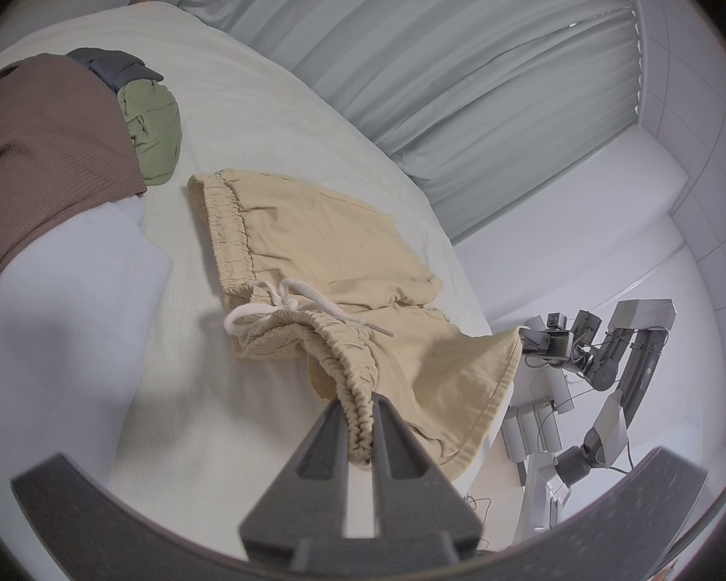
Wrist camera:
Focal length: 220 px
nearer item, point (380, 420) vs point (399, 131)	Point (380, 420)
depth of point (188, 335)	12.5 cm
Distance (point (493, 255), point (188, 335))	241.8 cm
proximity winner point (490, 295) vs point (424, 245)	Point (424, 245)
point (177, 155) range from camera	15.3 cm
